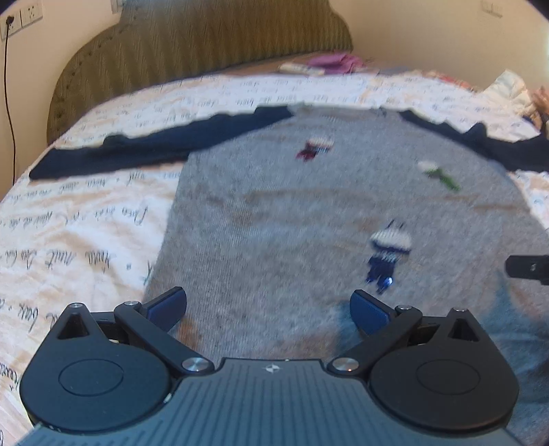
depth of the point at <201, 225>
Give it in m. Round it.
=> 0.20
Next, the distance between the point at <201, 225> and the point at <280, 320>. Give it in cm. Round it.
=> 10
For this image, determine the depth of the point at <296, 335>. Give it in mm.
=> 138
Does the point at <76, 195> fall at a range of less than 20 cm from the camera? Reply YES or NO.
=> NO
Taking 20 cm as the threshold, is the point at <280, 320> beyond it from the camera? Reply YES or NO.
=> NO
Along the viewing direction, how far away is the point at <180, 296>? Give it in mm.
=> 124
